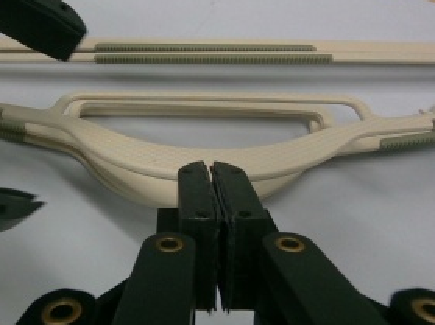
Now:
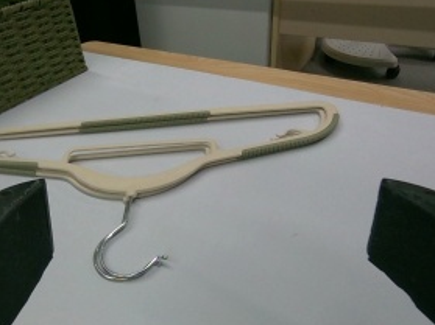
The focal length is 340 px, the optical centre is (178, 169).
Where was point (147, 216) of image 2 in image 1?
hidden
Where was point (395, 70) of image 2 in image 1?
out of view
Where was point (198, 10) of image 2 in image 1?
out of view
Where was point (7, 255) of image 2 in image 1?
on the gripper
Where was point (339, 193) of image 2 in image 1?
out of view
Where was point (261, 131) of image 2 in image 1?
[400, 92]
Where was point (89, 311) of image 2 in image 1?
out of view
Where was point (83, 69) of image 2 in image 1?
out of view
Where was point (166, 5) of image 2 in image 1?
out of view
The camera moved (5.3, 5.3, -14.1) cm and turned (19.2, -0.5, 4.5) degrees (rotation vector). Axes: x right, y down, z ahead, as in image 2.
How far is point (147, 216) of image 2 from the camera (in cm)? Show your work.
Same point in image 1: hidden, so can't triangulate
Depth by eye ~ 28.0 cm
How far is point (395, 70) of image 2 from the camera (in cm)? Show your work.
Same point in image 1: out of view, so can't triangulate
Depth by eye ~ 164.9 cm
